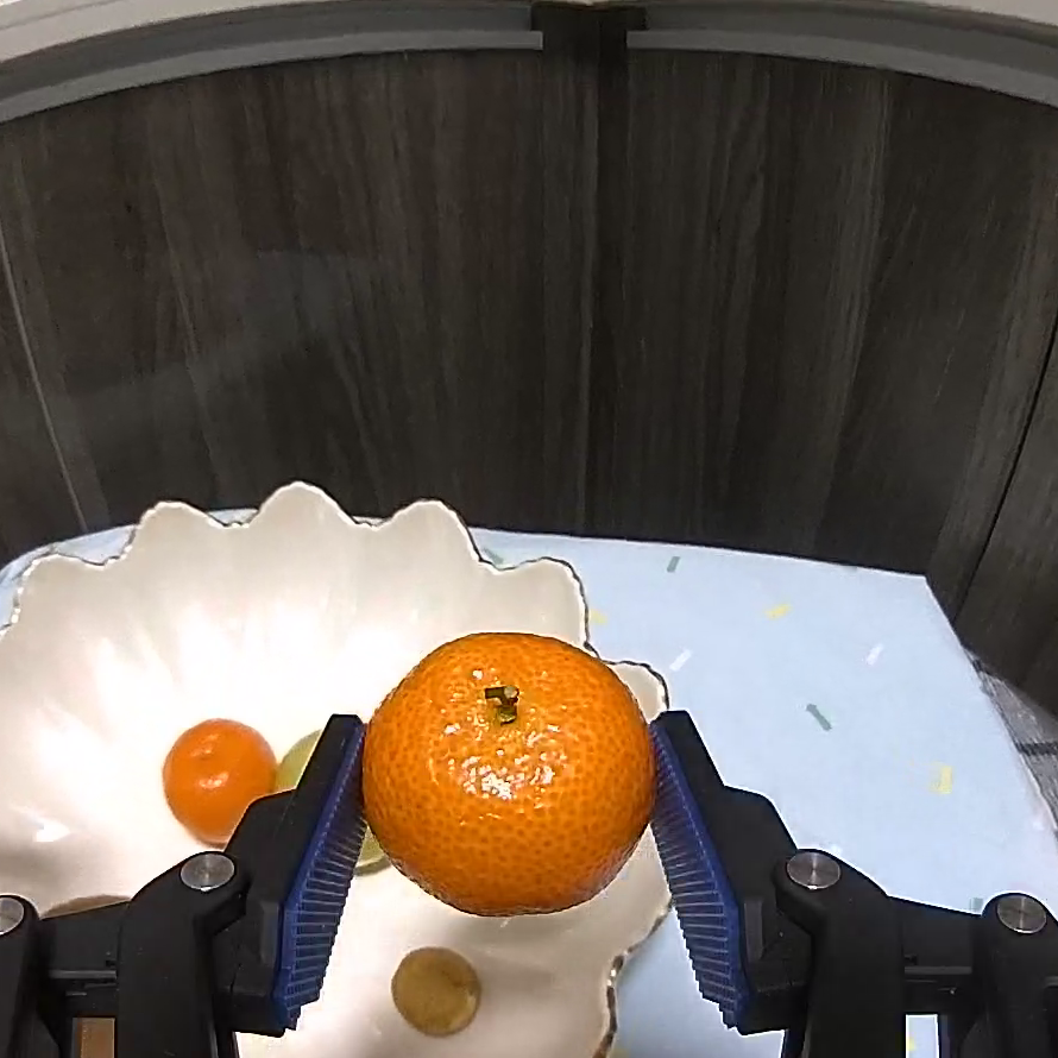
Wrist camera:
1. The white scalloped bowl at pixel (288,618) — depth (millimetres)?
The camera is 307 millimetres from the white scalloped bowl at pixel (288,618).
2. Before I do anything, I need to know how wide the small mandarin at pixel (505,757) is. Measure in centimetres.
Something like 4.2 centimetres.
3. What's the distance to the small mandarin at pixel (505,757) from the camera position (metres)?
It's about 0.094 metres away.
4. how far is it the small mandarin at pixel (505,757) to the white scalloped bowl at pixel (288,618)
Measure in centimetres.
That's roughly 23.3 centimetres.
